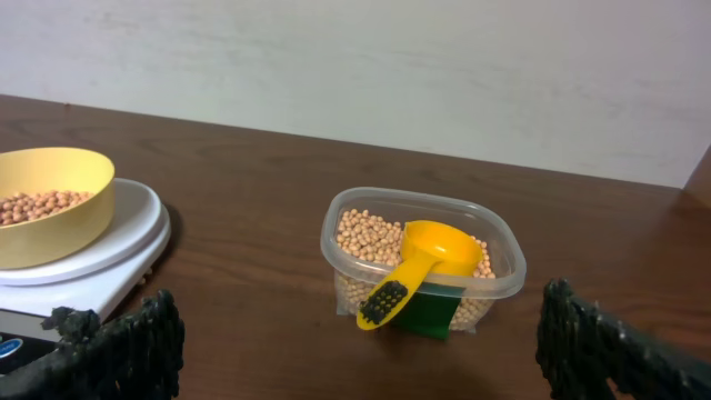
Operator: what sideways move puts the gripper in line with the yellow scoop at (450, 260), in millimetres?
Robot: Right by 71 mm.
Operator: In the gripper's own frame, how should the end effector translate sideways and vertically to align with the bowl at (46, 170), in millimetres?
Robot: Left by 273 mm, down by 38 mm.
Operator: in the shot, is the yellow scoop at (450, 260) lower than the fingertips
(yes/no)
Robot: No.
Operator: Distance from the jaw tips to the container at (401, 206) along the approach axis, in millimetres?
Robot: 239 mm.
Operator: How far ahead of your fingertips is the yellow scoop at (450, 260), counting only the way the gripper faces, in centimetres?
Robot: 15.0 cm.
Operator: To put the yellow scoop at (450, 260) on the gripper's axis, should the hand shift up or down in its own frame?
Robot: Down.
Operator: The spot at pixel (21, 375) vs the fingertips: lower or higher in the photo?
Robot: Lower.
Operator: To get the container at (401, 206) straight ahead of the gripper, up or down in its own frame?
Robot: Down.
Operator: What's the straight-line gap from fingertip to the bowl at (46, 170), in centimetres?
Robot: 35.5 cm.
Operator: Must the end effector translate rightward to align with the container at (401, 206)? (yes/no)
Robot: Yes.
